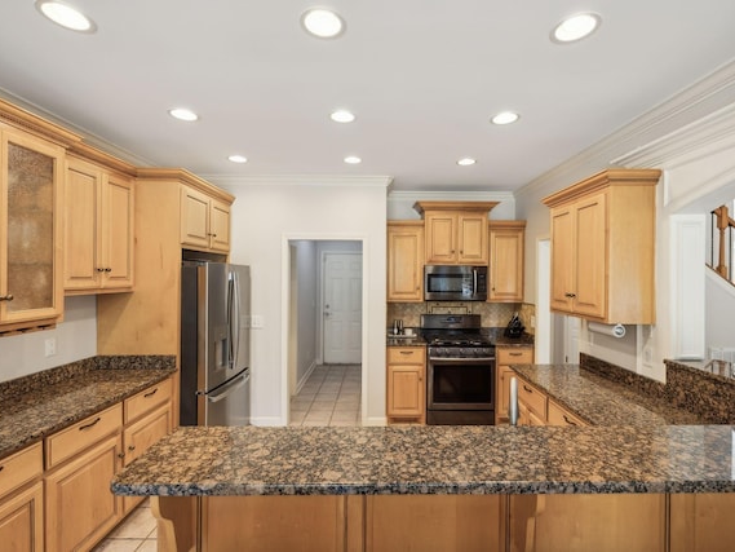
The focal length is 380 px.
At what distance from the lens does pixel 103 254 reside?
267 cm

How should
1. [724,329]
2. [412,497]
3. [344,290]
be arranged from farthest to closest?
[344,290] > [724,329] > [412,497]

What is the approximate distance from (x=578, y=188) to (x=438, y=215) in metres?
1.81

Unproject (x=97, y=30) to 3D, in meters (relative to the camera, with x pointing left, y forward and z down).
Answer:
(1.11, 1.64, -1.02)

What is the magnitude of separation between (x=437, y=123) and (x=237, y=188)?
2350 mm

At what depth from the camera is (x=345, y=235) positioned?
4004mm

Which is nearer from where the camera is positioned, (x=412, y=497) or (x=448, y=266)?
(x=412, y=497)

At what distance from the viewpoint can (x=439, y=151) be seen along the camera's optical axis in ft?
10.2

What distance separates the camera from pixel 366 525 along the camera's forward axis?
1079 millimetres

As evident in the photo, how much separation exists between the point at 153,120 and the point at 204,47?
1111 mm

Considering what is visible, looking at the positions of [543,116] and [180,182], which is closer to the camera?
[543,116]

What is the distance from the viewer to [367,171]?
3.73 meters

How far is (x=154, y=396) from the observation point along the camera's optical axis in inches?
108

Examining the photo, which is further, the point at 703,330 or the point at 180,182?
the point at 180,182

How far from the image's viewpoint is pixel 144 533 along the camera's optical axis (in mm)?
2450

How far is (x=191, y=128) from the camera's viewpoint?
8.99ft

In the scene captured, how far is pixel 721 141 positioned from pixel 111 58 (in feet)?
9.76

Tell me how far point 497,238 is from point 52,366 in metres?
4.11

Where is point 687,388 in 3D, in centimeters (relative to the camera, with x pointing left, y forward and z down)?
(-170, 197, 60)

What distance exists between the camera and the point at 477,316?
4676mm

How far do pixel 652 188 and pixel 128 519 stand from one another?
3900mm

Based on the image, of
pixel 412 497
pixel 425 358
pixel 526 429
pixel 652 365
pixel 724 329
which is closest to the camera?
pixel 412 497

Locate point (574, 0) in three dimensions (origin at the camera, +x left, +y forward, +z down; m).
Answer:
(-0.75, 1.36, -1.00)
